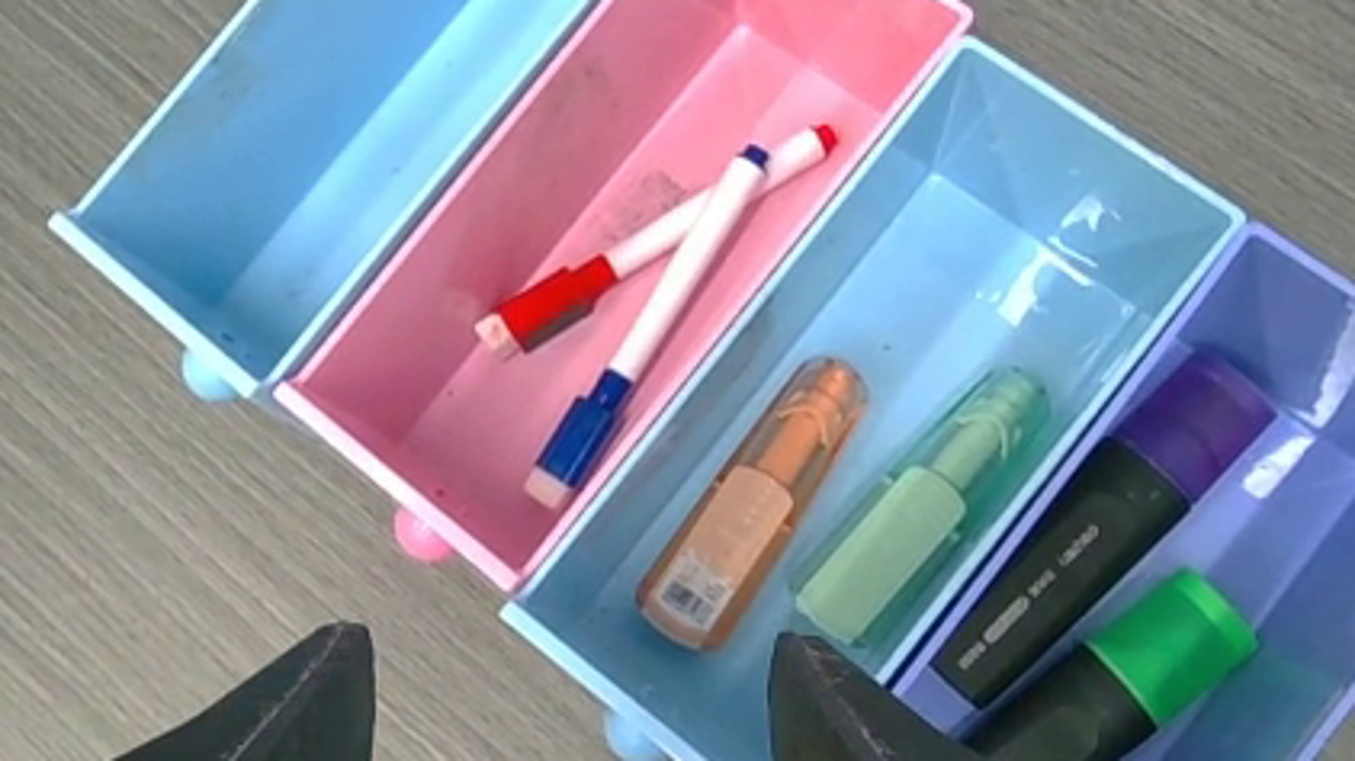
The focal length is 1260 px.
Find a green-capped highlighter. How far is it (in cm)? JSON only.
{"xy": [865, 576], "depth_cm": 32.0}
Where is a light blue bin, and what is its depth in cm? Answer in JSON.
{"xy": [1009, 236], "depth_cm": 34.1}
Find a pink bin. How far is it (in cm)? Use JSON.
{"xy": [759, 27], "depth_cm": 35.7}
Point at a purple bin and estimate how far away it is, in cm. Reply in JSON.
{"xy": [1330, 534], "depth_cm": 31.9}
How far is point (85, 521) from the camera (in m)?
0.38
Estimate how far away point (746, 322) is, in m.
0.28
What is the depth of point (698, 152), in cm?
35.8
